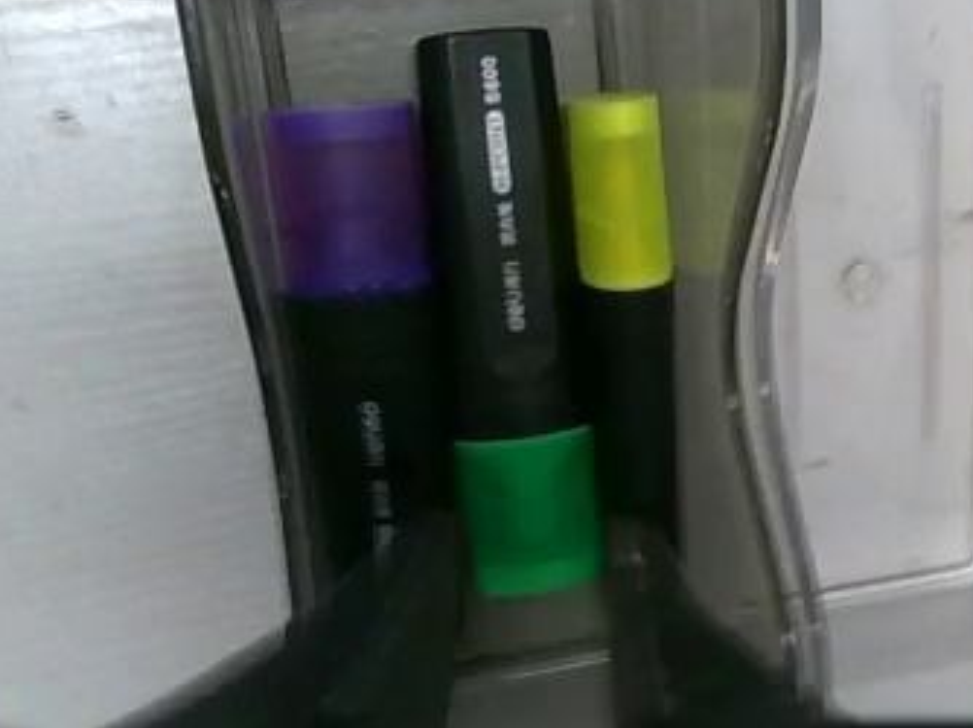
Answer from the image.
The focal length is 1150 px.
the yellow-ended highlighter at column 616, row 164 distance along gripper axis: 7.6 centimeters.
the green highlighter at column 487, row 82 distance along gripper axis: 8.8 centimeters.
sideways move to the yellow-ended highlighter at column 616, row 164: Right: 1.2 centimeters.
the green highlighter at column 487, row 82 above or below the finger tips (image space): Above.
